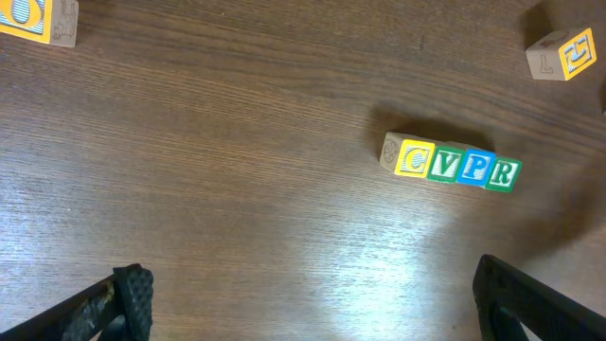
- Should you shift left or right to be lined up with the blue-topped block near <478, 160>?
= right
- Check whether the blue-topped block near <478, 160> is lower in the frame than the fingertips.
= no
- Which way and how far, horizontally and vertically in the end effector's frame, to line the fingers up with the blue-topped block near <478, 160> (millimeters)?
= right by 150, down by 35
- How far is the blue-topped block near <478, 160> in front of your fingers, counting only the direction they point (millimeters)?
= 168
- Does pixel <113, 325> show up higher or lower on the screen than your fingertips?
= lower
